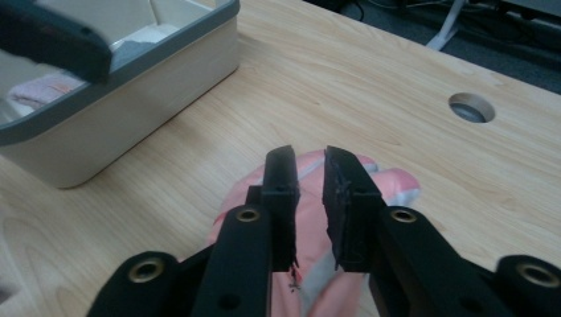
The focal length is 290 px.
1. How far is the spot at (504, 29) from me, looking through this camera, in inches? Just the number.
59
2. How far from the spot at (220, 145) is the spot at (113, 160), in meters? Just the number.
0.10
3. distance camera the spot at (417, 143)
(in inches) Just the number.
12
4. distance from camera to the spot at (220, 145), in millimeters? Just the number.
292
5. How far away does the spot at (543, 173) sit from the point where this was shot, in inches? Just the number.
11
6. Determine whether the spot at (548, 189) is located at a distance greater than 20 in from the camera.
no
